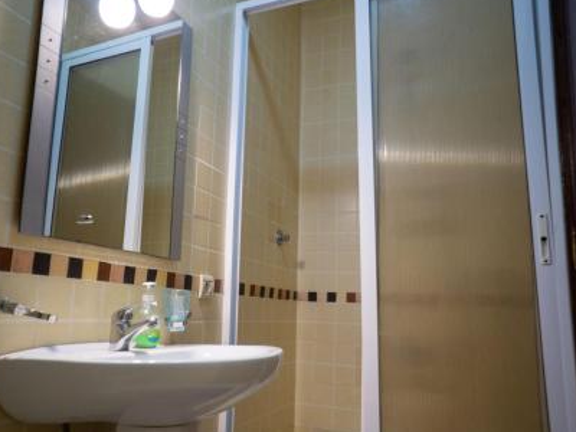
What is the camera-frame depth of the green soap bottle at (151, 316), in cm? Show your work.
Edge pixels: (156, 282), (145, 348)
Actual size across the line of sight ≈ 18.6 cm
Size in the image = √((156 - 145)² + (348 - 282)²) = 67 px
Focal length ≈ 440 px
Depth = focal length × actual size / size in the image = 440 × 18.6 / 67 = 122.1 cm
